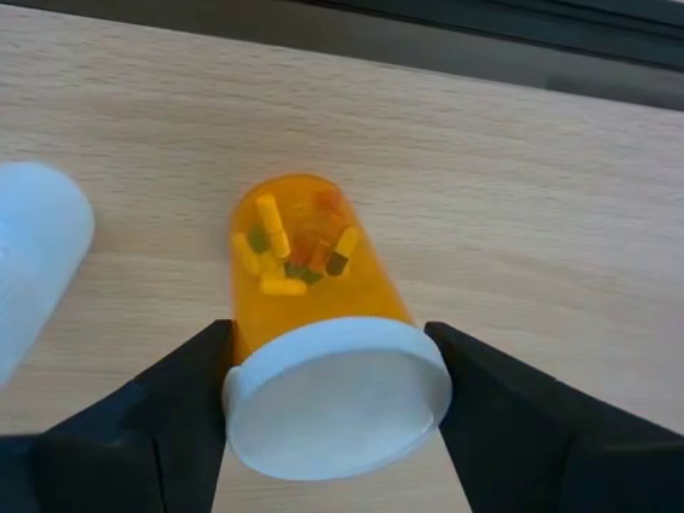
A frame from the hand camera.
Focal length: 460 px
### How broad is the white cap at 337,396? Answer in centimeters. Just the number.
4.0

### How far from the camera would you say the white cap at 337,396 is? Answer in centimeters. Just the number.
8.1

